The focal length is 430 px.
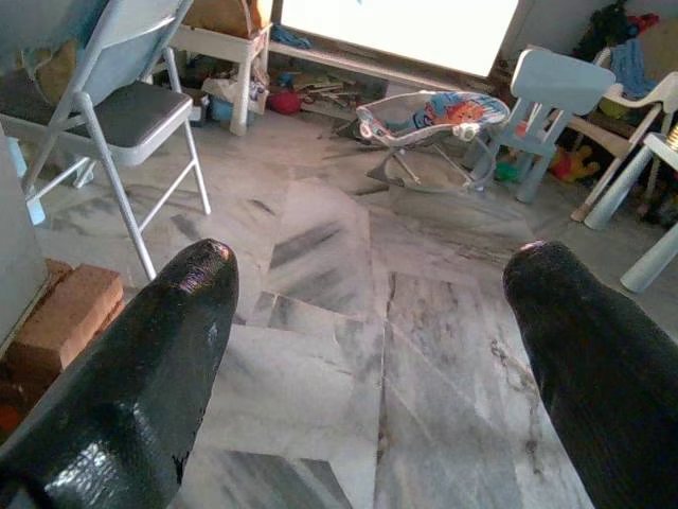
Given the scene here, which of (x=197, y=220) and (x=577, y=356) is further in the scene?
(x=197, y=220)

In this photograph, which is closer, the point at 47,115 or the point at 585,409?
the point at 585,409

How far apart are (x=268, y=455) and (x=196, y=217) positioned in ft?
2.639

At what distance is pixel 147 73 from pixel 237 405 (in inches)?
34.94

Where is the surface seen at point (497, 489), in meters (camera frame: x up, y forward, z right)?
(-0.497, 0.884, 0.328)

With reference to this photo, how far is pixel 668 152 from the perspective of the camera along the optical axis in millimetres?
1642

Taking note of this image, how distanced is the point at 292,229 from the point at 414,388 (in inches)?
26.18

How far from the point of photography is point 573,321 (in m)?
0.076

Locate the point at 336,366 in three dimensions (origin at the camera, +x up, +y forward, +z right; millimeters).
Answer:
(-283, 1038, -7)

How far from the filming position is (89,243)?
118.0 centimetres

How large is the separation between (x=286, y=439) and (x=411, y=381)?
0.344 metres

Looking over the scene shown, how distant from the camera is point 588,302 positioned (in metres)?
0.077

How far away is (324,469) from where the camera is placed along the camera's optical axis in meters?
0.846

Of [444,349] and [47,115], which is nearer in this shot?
[47,115]

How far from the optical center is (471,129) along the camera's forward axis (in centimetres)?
177.3

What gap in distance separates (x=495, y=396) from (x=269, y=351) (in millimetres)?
574

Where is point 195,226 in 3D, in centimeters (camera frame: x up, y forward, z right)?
(7.2, 134.2, -45.1)

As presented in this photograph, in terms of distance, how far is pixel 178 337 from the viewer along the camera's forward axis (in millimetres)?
67

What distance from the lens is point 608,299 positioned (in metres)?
0.074

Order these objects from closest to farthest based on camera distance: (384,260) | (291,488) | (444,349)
(291,488) → (444,349) → (384,260)

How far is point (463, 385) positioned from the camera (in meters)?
1.078

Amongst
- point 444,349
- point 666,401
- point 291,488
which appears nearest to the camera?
point 666,401

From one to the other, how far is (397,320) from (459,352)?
0.609ft
